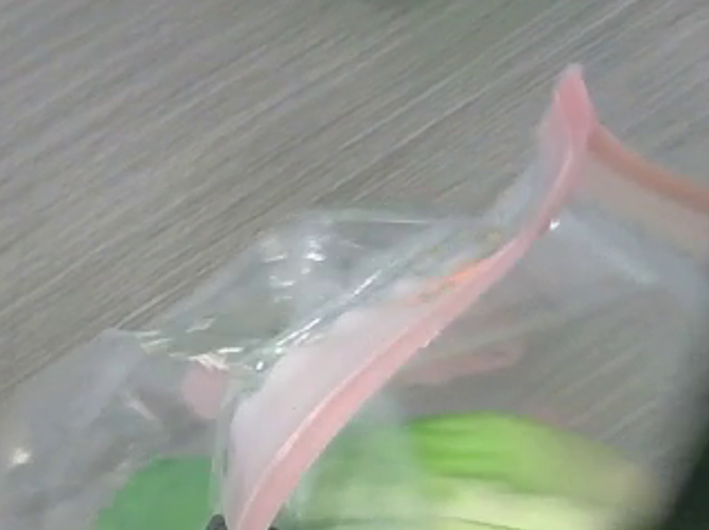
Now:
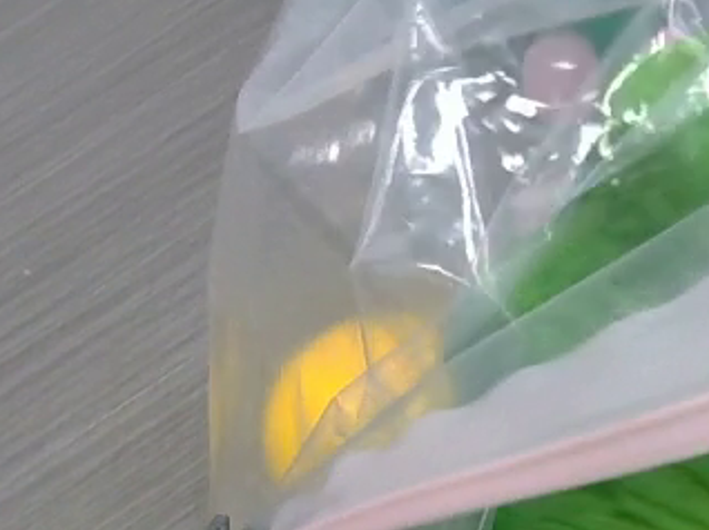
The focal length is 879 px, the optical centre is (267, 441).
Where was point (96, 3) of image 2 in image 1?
out of view
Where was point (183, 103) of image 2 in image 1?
out of view
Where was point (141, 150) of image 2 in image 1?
out of view
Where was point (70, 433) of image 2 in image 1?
out of view
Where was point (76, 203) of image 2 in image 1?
out of view
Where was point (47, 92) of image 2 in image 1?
out of view
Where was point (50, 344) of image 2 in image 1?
out of view
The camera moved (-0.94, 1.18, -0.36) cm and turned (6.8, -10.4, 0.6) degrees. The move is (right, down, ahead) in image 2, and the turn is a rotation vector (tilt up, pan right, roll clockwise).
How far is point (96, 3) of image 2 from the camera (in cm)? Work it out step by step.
Same point in image 1: out of view, so can't triangulate
Depth by eye: about 53.1 cm
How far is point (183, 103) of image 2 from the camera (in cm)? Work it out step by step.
Same point in image 1: out of view, so can't triangulate
Depth by eye: about 47.4 cm
